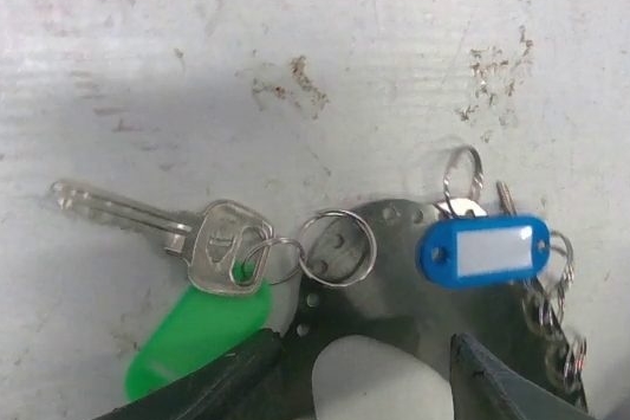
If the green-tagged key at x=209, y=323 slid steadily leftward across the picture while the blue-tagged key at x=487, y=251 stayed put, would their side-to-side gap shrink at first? no
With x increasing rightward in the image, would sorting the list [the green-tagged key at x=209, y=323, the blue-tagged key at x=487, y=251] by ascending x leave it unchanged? yes
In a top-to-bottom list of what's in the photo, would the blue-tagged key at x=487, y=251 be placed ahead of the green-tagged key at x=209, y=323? yes
